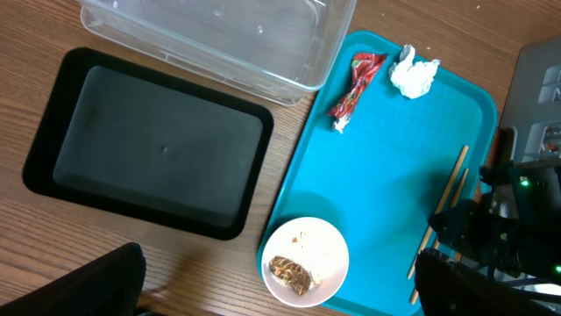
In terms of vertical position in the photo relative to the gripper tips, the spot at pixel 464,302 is further down.
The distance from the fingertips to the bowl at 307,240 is 13.0 in.
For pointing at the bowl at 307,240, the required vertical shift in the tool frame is down.
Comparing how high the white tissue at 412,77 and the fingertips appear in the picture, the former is higher.
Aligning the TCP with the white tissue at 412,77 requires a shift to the right.
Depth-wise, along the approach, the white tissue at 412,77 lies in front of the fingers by 14.5 in.
